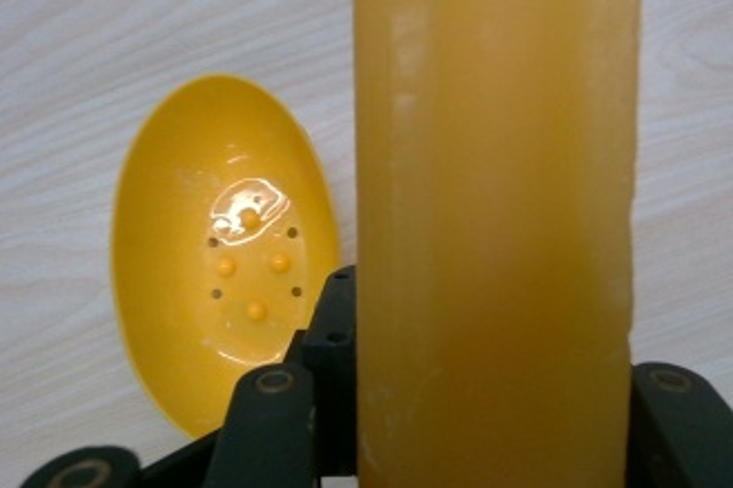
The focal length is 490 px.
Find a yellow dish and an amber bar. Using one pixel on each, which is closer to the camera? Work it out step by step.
Yellow dish: pixel (223, 239), depth ≈ 19.2 cm
Amber bar: pixel (497, 268), depth ≈ 5.6 cm
Compare the depths: 5.6 < 19.2
Closer: amber bar
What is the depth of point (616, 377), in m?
0.06
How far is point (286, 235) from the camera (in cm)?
19.4
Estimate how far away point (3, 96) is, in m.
0.22
